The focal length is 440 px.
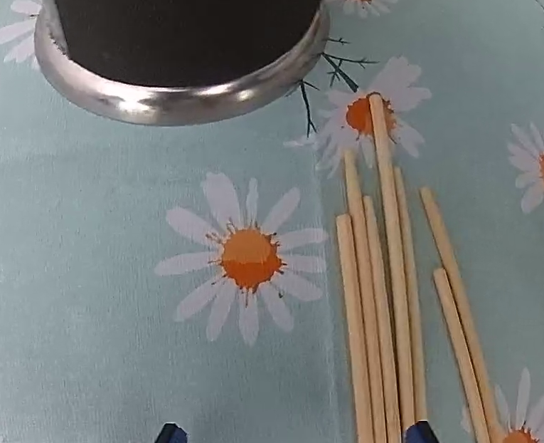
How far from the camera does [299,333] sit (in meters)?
0.139

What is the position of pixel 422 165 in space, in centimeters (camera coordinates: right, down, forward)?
(5.9, -2.4, 16.9)

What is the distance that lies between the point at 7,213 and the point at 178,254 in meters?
0.063

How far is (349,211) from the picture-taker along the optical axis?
155 mm

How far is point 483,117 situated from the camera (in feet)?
0.607

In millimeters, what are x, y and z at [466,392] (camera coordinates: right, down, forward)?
(73, 61, 144)

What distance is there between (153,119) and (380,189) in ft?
0.282

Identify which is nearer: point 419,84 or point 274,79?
point 274,79

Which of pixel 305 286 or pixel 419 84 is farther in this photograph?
pixel 419 84

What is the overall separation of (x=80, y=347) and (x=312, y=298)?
0.253 ft

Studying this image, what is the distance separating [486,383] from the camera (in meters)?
0.145

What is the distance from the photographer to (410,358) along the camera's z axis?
0.468ft

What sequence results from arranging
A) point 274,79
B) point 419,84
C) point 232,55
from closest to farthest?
1. point 232,55
2. point 274,79
3. point 419,84

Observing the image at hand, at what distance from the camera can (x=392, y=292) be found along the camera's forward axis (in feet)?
0.492

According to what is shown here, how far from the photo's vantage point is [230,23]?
0.404ft

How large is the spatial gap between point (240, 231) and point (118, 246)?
40 millimetres

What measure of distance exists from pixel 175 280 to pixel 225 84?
0.071m

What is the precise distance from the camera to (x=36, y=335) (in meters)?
0.123

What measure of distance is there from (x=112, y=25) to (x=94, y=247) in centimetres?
7.0

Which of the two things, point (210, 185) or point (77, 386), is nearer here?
point (77, 386)

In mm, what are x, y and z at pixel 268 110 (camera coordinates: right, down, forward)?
(-2, -42, 162)

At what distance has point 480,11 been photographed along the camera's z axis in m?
0.212

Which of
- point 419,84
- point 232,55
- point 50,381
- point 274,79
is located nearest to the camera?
point 50,381
